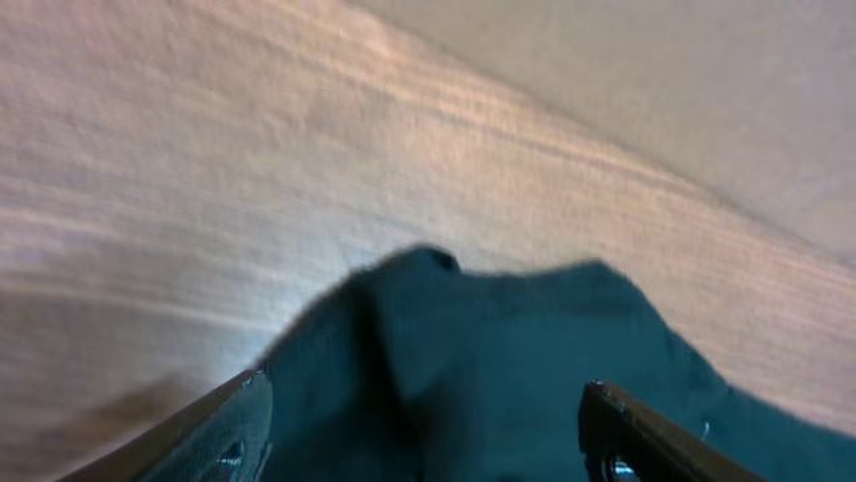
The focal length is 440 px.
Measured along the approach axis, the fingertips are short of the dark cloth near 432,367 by 6 centimeters.
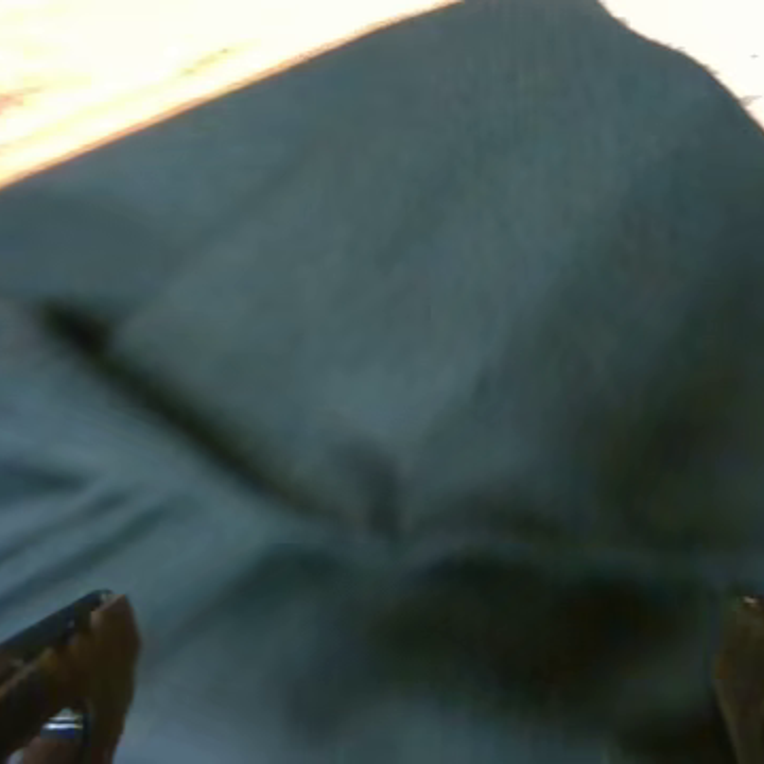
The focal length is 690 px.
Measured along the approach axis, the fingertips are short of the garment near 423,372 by 8 centimeters.
